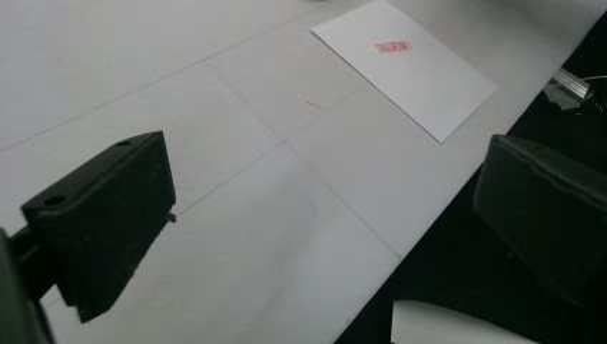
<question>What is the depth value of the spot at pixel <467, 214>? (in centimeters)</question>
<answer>Around 22.7 cm.</answer>
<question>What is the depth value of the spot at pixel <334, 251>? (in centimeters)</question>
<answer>Around 18.2 cm.</answer>
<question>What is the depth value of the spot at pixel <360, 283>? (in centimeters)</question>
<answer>Around 17.7 cm.</answer>
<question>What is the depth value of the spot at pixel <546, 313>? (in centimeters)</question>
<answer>Around 20.3 cm.</answer>
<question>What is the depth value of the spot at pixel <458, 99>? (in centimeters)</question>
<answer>Around 26.7 cm.</answer>
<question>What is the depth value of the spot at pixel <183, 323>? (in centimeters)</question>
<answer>Around 15.0 cm.</answer>
